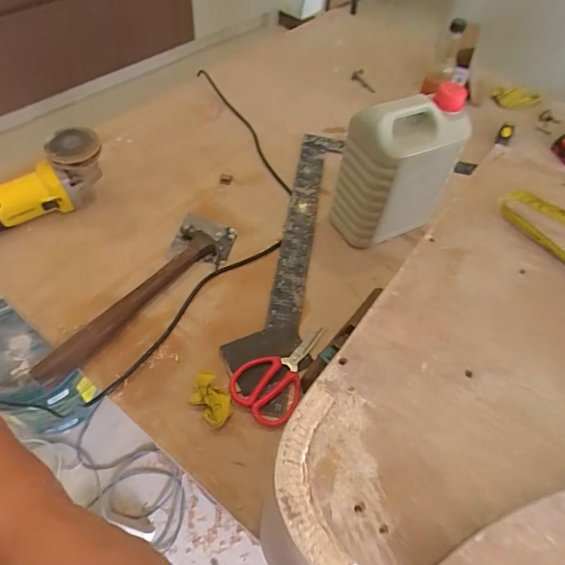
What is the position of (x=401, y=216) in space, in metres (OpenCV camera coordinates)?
(0.194, -0.108, 0.714)

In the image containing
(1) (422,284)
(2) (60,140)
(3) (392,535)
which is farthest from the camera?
(2) (60,140)

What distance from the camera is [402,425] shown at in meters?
0.317

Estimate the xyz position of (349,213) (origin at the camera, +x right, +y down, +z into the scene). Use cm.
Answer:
(11.0, -11.2, 70.8)

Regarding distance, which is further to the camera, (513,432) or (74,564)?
(513,432)

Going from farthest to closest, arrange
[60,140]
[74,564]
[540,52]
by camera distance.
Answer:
[540,52], [60,140], [74,564]

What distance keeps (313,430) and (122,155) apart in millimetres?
708

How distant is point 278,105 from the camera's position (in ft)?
3.733

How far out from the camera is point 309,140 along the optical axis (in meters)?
0.918

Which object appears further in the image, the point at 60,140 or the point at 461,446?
the point at 60,140

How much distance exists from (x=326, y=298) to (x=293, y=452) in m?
0.392

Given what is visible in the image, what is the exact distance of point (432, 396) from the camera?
33.1 centimetres

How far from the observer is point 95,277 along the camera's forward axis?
2.185 ft

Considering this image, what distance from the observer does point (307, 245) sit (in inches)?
28.54

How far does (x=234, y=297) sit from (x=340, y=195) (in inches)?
9.46

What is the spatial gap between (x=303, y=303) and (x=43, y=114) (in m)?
1.778

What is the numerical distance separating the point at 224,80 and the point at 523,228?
0.892 meters

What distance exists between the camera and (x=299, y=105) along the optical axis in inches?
44.80

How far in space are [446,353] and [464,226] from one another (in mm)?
151

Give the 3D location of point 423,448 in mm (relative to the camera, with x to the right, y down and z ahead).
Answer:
(100, 117, 308)

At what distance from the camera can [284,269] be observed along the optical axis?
0.699m

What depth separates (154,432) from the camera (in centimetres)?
54.6
